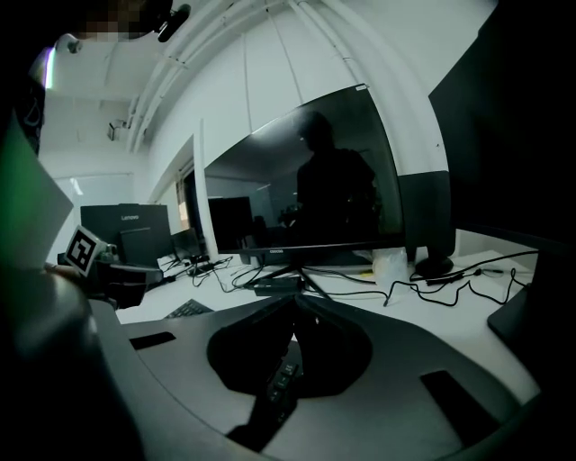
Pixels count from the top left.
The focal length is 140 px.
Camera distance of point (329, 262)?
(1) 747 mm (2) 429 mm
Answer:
2
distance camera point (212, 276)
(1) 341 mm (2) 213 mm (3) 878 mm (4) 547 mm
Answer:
4
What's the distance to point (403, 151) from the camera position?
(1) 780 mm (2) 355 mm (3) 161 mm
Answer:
2
